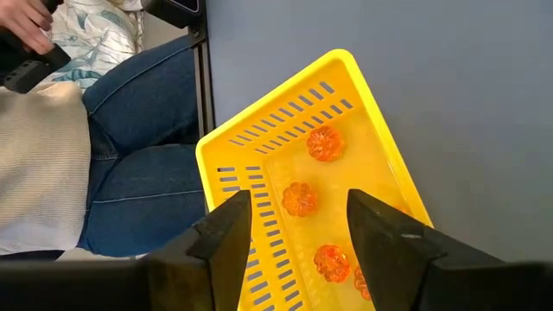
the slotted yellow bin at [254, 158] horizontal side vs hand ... left
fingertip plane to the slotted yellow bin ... 99mm
